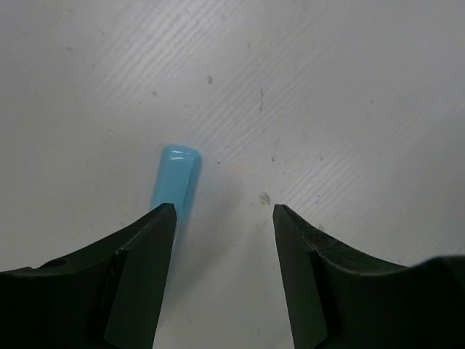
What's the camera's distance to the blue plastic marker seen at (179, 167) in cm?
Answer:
16.9 cm
